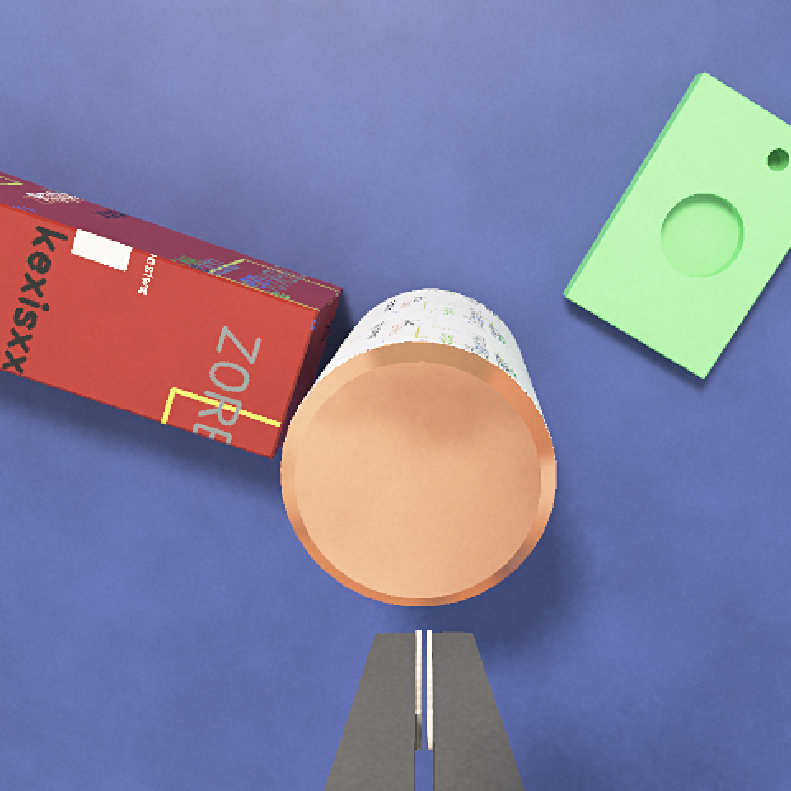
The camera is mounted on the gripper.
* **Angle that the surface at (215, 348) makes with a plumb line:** 90 degrees
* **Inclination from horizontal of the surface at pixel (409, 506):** 0 degrees
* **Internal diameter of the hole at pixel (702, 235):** 3cm
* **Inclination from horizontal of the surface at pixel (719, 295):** 0 degrees
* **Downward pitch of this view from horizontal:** 77 degrees
